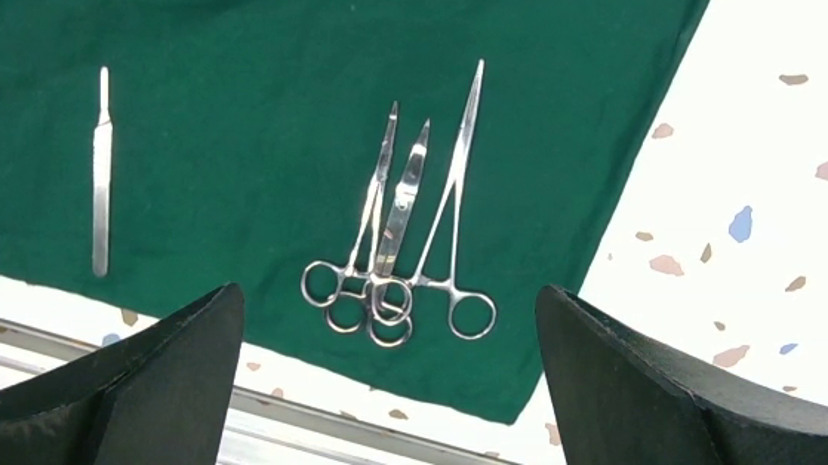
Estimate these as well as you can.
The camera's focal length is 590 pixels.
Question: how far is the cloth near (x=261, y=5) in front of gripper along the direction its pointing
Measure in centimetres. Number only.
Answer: 19.2

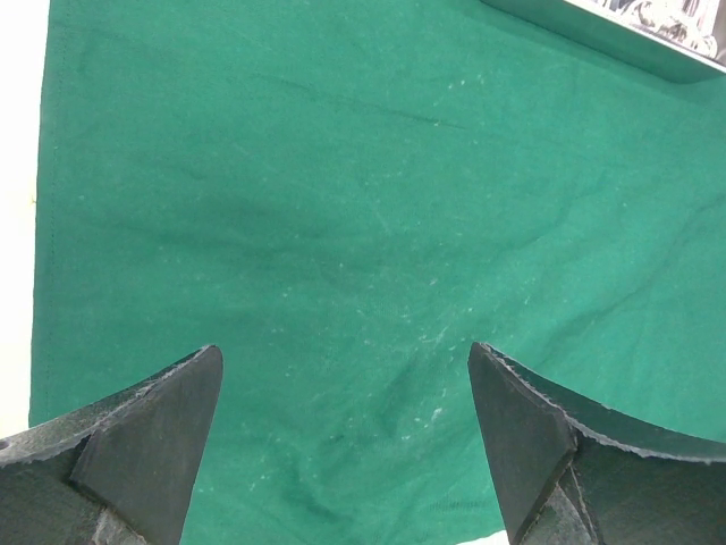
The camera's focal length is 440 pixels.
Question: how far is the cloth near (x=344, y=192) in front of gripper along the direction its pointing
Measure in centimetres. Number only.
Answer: 12.8

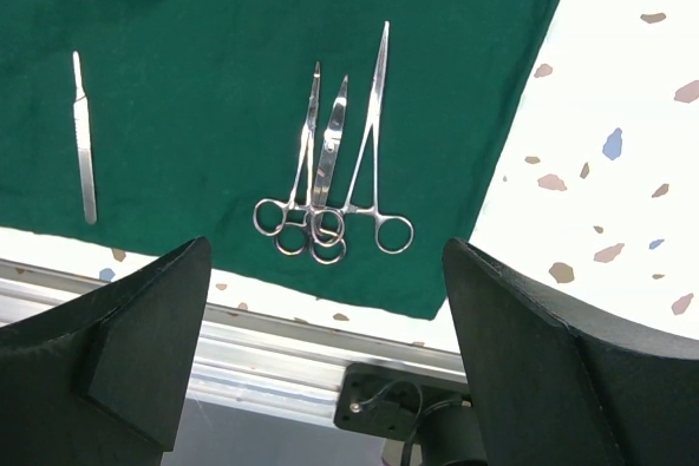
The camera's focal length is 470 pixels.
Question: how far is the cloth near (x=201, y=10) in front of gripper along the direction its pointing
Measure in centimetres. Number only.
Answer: 18.6

